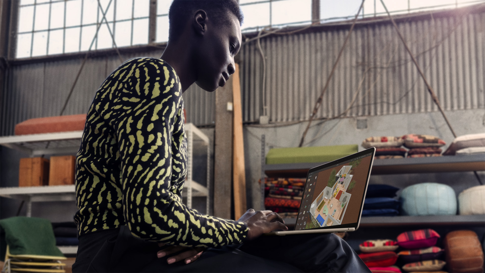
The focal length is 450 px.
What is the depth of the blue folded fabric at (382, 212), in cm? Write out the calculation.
Opposite edges: (361, 212), (398, 212)
Real span ≈ 23.5 cm
Span in the image = 398 − 361 = 37 px
Depth = focal length × real span / span in the image = 450 × 23.5 / 37 = 285.8 cm
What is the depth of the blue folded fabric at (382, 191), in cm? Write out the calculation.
Opposite edges: (366, 190), (398, 190)
Real span ≈ 20.9 cm
Span in the image = 398 − 366 = 32 px
Depth = focal length × real span / span in the image = 450 × 20.9 / 32 = 293.9 cm
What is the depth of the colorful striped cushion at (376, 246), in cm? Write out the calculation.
Opposite edges: (359, 247), (398, 245)
Real span ≈ 24.3 cm
Span in the image = √((398 − 359)² + (247 − 245)²) = 39 px
Depth = focal length × real span / span in the image = 450 × 24.3 / 39 = 280.4 cm
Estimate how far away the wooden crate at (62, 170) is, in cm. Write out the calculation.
Opposite edges: (62, 155), (62, 184)
Real span ≈ 22.7 cm
Span in the image = 184 − 155 = 29 px
Depth = focal length × real span / span in the image = 450 × 22.7 / 29 = 352.2 cm
